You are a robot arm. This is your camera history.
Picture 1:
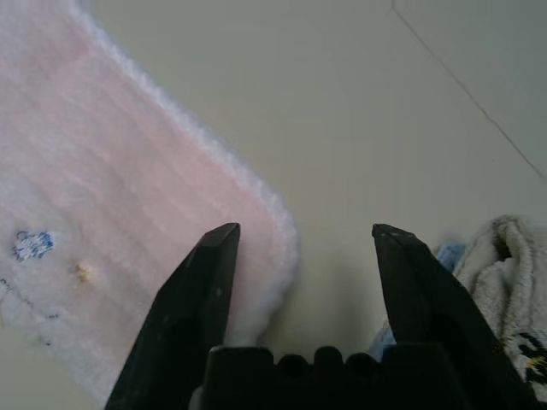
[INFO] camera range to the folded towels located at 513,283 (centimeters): 15.2
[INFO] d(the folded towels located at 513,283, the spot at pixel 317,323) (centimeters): 9.2
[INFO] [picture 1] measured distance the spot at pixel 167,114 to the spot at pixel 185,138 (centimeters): 1.7
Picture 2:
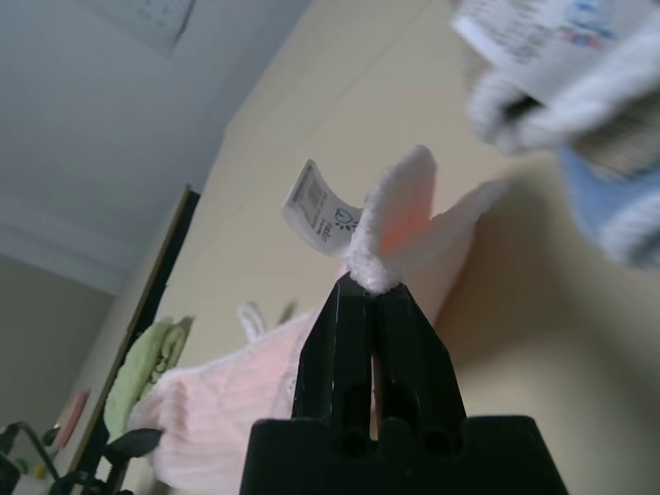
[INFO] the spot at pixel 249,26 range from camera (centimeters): 132.4
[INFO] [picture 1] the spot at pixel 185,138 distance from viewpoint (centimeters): 18.1
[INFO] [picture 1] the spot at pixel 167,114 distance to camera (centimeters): 18.2
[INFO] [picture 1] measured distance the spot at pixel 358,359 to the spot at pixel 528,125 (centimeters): 39.1
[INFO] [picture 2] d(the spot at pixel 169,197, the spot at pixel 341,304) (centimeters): 199.8
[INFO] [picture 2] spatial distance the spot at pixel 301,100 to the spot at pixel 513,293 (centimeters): 53.5
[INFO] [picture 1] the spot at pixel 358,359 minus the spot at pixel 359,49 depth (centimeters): -21.0
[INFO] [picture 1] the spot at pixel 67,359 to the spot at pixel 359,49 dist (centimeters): 28.2
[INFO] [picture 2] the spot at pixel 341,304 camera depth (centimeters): 10.3
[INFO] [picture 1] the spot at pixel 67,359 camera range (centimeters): 12.7
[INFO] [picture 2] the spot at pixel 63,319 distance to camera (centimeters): 215.6
